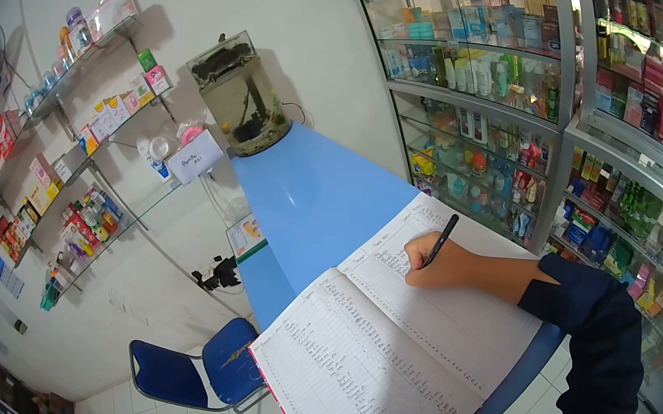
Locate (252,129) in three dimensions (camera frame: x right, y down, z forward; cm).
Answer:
(-30.9, -30.1, 95.1)

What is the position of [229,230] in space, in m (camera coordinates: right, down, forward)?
(-0.485, 0.116, 1.170)

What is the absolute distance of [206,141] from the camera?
79.3cm

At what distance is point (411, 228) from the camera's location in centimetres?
41.7

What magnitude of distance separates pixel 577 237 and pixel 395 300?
3.030ft

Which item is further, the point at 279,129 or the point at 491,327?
the point at 279,129

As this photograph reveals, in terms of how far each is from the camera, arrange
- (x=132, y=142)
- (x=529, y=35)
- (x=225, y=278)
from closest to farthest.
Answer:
(x=529, y=35)
(x=132, y=142)
(x=225, y=278)

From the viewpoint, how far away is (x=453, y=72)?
2.993 ft

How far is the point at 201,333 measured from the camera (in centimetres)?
158.7

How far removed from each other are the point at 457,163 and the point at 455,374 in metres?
1.416

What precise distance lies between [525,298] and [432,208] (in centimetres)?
22.8

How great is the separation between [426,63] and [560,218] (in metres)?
0.946

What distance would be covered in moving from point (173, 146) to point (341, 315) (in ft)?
2.844

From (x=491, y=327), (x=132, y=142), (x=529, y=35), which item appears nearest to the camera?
(x=491, y=327)

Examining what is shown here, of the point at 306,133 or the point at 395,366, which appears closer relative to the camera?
the point at 395,366

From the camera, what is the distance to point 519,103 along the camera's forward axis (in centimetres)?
90.7

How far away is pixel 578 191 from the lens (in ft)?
2.192

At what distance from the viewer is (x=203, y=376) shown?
3.402 feet

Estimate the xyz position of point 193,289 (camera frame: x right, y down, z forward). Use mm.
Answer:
(-840, 504, 1365)

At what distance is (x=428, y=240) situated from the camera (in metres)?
0.317

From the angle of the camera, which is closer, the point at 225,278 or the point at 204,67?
the point at 204,67

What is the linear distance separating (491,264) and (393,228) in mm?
191

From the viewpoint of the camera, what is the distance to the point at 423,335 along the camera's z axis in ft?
0.936
